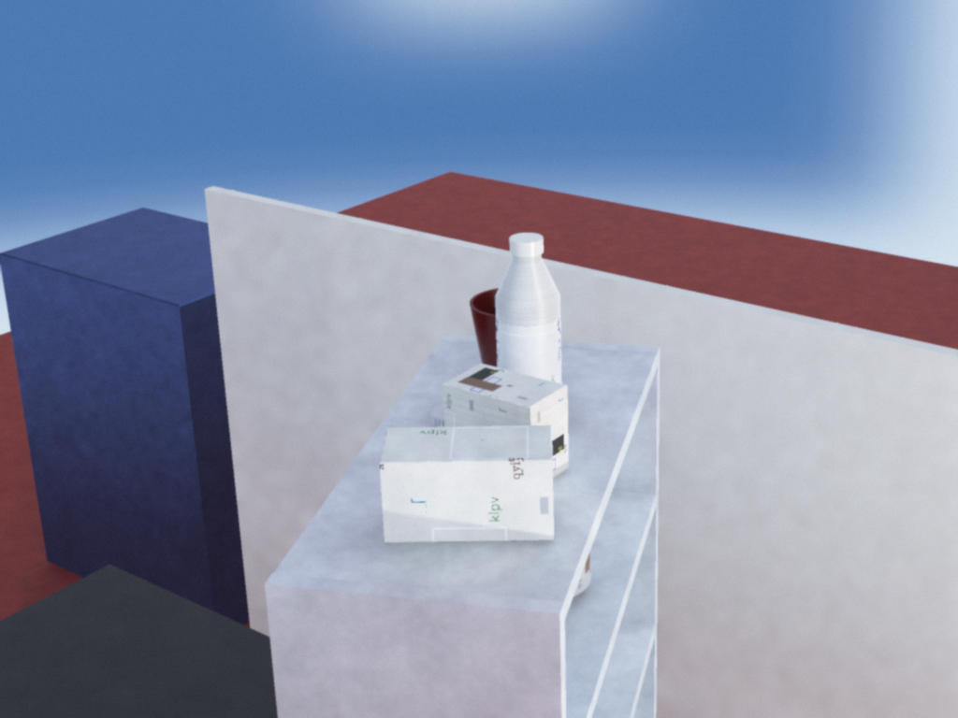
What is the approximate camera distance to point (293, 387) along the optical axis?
2.62m

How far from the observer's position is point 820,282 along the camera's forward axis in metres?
6.01

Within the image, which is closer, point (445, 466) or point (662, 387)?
point (445, 466)

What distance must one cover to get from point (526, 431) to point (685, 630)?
1.05 m

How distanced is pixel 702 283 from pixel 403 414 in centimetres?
465.9

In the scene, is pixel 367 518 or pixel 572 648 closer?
pixel 367 518

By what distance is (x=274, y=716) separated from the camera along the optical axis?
2.19m

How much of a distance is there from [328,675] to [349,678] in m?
0.02

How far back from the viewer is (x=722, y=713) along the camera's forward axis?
7.383ft

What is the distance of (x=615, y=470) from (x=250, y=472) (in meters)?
1.49

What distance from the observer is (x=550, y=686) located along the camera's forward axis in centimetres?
118.5

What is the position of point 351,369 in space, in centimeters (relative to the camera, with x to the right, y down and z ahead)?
(-20.4, 1.7, 251.8)

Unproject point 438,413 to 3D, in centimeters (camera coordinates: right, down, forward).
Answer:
(-3.8, 5.1, 147.2)

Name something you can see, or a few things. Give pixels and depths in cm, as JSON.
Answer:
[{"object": "box", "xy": [468, 483], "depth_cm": 124.4}]

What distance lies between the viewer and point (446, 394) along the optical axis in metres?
1.36

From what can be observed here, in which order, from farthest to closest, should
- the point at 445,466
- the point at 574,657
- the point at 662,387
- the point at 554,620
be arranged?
1. the point at 662,387
2. the point at 574,657
3. the point at 445,466
4. the point at 554,620

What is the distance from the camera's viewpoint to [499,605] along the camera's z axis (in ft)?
3.85

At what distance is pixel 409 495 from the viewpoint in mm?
1249
